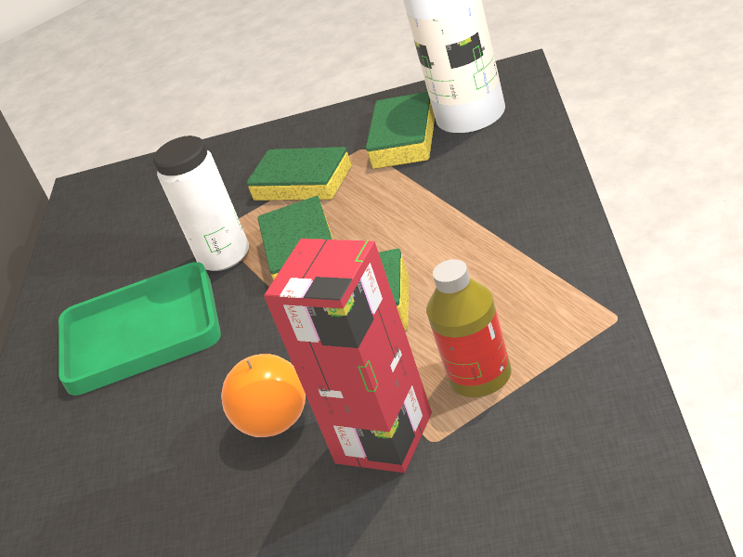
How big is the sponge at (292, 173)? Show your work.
Real span ≈ 11.6 cm
Edges: (251, 174), (346, 172)
Span in the image = √((346 − 251)² + (174 − 172)²) = 95 px
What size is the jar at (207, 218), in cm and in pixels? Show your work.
Real span ≈ 15.6 cm
Edges: (173, 139), (228, 267)
Span in the image = √((228 − 173)² + (267 − 139)²) = 139 px
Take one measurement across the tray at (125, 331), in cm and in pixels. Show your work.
Real span ≈ 17.5 cm
Edges: (59, 356), (213, 300)
Span in the image = √((213 − 59)² + (356 − 300)²) = 164 px
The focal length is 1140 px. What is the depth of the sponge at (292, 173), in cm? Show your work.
Depth = focal length × real span ÷ span in the image = 1140 × 11.6 ÷ 95 = 139.2 cm
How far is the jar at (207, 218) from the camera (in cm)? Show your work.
Depth = focal length × real span ÷ span in the image = 1140 × 15.6 ÷ 139 = 127.9 cm
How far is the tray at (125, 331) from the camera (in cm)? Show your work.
Depth = focal length × real span ÷ span in the image = 1140 × 17.5 ÷ 164 = 121.6 cm
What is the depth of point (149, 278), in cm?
128.6
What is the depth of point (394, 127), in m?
1.372
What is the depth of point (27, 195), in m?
1.538
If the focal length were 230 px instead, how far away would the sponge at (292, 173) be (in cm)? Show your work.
Depth = focal length × real span ÷ span in the image = 230 × 11.6 ÷ 95 = 28.1 cm
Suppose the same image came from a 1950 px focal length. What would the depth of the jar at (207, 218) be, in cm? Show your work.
Depth = focal length × real span ÷ span in the image = 1950 × 15.6 ÷ 139 = 218.8 cm
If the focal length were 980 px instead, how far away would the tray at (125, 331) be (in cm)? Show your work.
Depth = focal length × real span ÷ span in the image = 980 × 17.5 ÷ 164 = 104.6 cm
